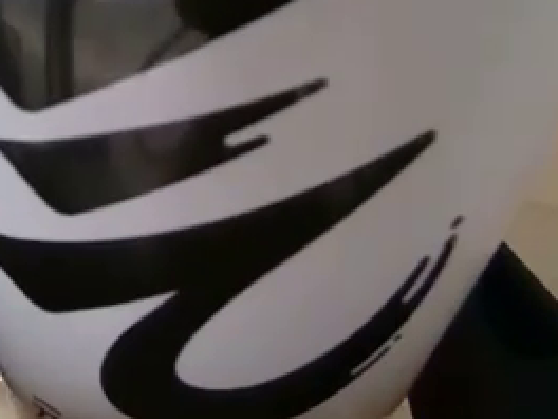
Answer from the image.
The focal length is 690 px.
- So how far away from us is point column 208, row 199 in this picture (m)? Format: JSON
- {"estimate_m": 0.061}
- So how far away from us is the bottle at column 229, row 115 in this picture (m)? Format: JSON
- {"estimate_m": 0.057}
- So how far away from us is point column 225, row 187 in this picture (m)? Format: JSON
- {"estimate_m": 0.061}
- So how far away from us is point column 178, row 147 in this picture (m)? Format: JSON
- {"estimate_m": 0.058}
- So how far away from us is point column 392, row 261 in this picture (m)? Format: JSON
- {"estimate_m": 0.072}
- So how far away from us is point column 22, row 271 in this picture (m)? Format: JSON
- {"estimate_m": 0.069}
